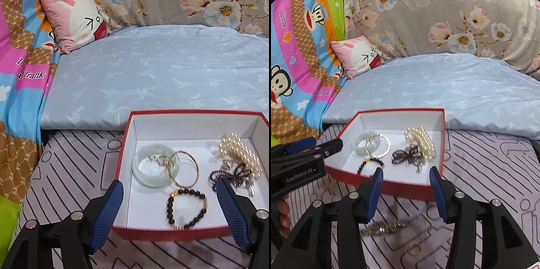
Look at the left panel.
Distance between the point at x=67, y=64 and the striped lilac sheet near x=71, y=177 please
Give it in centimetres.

45.9

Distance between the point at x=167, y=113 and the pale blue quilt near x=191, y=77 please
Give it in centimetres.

19.4

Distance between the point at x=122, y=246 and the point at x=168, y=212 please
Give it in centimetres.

7.6

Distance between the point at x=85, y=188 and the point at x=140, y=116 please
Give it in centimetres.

14.4

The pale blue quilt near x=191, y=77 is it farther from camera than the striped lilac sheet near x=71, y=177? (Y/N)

Y.

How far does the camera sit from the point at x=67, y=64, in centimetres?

56.1

